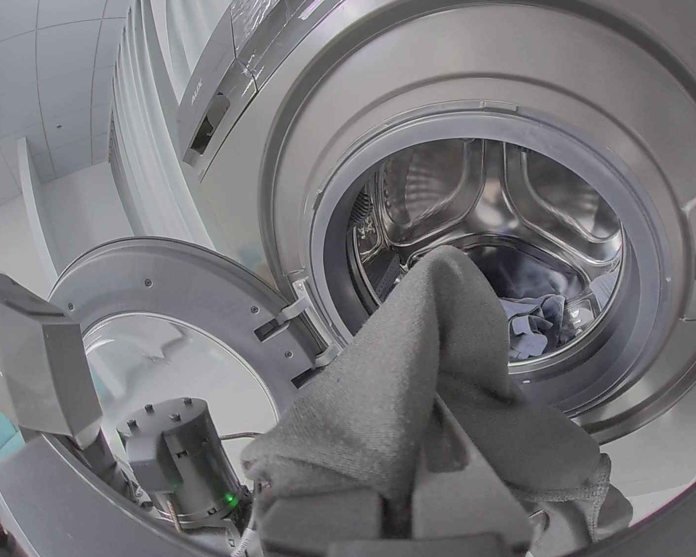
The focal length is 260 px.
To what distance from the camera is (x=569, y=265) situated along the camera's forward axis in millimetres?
352

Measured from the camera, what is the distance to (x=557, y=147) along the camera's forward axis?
9.7 centimetres

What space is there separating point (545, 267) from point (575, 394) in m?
0.314

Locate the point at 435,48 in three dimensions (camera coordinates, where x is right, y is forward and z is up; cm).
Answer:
(4.8, 10.7, 13.6)

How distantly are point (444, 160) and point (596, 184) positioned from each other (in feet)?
1.143

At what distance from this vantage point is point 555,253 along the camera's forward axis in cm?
35.7

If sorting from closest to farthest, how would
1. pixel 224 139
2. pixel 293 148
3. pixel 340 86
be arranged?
pixel 340 86 → pixel 293 148 → pixel 224 139

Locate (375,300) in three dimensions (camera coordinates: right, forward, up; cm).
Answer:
(3.9, 35.9, -3.1)

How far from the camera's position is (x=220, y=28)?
0.594 feet

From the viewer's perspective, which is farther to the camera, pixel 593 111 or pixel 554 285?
pixel 554 285

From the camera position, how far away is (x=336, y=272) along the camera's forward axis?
297 millimetres

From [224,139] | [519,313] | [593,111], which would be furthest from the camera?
[519,313]

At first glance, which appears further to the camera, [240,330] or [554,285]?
[554,285]

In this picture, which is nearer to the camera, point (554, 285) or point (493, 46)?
point (493, 46)

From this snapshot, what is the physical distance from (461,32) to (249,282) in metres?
0.309

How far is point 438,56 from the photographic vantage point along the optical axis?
0.361 feet

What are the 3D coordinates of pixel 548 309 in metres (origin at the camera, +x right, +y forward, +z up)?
(0.357, 0.378, -0.069)

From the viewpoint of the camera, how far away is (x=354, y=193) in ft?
0.748

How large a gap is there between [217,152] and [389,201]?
0.354 meters

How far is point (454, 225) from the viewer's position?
452mm

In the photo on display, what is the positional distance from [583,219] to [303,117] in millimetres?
451

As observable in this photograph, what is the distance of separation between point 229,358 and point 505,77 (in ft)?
1.214

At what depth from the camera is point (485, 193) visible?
0.376m
